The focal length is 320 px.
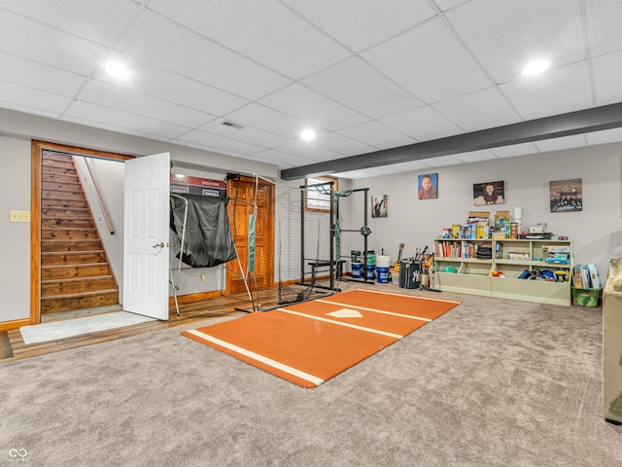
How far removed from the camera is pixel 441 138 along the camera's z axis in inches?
179

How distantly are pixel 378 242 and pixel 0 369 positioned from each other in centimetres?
651

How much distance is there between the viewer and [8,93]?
3072 millimetres

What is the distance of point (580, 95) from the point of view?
3117mm

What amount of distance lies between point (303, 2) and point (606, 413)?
9.72 ft

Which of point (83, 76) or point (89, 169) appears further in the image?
point (89, 169)

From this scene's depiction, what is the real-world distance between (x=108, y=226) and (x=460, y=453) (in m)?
5.51

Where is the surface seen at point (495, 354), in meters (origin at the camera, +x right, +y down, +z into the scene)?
(1.62, 1.06, 2.80)

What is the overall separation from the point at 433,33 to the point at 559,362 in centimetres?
275

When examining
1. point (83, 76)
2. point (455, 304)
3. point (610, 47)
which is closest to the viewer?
point (610, 47)

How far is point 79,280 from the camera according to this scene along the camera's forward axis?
4.82 m

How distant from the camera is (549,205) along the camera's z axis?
5262mm

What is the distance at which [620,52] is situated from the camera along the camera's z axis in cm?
238

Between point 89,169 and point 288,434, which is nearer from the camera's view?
point 288,434

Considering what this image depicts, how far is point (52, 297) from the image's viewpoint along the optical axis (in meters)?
4.38

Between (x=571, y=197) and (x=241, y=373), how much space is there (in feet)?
18.4

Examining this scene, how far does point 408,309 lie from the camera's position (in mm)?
4430

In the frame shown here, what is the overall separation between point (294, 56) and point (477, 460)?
277cm

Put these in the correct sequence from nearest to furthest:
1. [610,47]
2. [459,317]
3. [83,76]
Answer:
[610,47], [83,76], [459,317]

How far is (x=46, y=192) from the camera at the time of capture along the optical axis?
5781 mm

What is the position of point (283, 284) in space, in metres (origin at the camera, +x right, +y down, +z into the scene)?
(-0.58, 1.07, 6.71)

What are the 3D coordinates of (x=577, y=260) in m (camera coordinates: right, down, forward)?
(4.19, 0.42, 5.01)

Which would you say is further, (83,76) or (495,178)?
(495,178)
